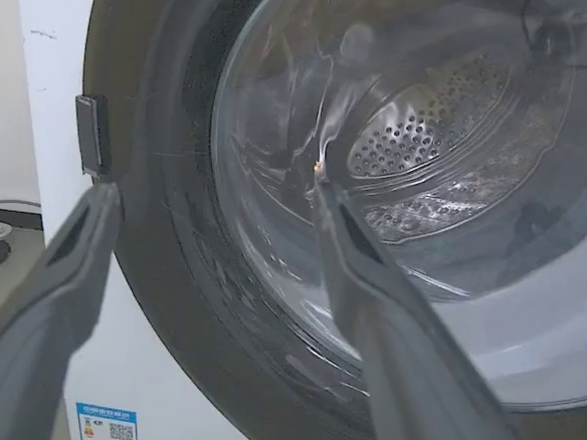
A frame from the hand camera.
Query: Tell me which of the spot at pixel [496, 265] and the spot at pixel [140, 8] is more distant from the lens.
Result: spot at pixel [496, 265]
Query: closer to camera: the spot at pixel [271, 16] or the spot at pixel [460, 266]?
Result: spot at pixel [271, 16]
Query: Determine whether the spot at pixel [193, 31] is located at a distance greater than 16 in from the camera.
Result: no
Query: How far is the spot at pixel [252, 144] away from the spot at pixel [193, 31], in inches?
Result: 4.3
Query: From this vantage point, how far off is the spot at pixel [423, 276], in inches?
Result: 17.9
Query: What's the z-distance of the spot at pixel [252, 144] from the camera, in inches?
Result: 15.7
